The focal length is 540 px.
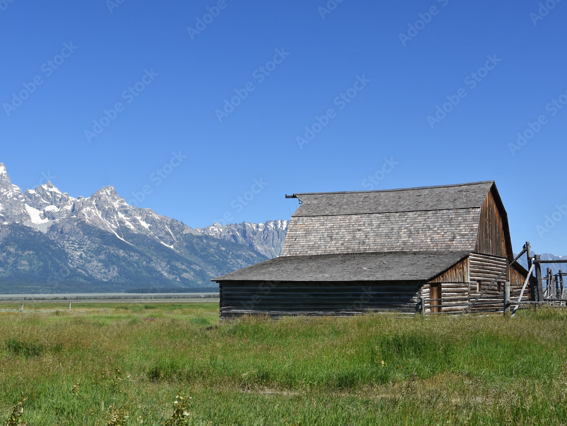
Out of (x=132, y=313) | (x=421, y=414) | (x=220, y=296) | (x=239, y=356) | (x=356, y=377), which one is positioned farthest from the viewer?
(x=132, y=313)

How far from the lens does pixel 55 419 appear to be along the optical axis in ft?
22.8

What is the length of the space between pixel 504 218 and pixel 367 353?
27340mm

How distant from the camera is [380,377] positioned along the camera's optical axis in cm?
978

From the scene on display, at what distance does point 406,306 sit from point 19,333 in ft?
54.5

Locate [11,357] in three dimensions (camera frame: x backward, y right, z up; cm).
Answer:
(-1190, -593, -315)

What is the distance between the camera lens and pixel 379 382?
31.7 ft

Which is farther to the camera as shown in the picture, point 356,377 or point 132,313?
point 132,313

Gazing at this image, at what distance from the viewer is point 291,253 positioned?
1362 inches

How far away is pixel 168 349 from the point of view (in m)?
13.1

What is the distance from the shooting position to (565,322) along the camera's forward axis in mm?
14890

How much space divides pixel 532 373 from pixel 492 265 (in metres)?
24.2

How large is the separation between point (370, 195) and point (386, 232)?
5.09m

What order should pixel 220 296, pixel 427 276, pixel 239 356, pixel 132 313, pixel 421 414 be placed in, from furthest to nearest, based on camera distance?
pixel 132 313 → pixel 220 296 → pixel 427 276 → pixel 239 356 → pixel 421 414

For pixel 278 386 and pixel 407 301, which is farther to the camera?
pixel 407 301

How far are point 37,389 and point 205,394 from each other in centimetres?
264

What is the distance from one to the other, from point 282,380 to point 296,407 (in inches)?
102

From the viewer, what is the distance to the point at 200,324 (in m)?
28.0

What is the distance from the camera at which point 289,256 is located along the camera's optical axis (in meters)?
34.3

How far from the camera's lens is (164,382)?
10.0 meters

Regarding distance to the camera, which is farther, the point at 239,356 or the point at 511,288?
the point at 511,288

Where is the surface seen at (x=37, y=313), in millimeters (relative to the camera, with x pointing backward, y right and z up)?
(-46934, -21198, -8689)

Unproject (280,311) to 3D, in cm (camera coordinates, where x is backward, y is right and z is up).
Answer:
(-2811, -13, -513)
